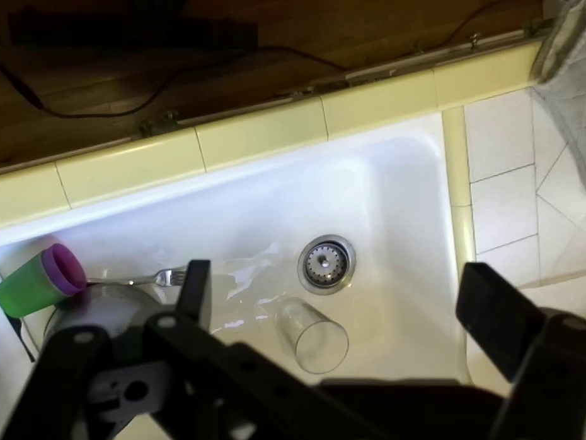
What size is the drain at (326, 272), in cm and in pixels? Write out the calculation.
Actual size ≈ 10.9 cm
Edges: (326, 235), (326, 294)
Apparent size = 294 - 235 = 59 px
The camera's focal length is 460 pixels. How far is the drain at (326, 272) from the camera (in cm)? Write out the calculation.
Distance = focal length × actual size / apparent size = 460 × 10.9 / 59 = 85.0 cm
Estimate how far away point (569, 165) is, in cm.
72.7
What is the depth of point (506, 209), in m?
0.722
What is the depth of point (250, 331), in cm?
80.8
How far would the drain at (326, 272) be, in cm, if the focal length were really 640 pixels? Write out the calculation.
Distance = focal length × actual size / apparent size = 640 × 10.9 / 59 = 118.2 cm
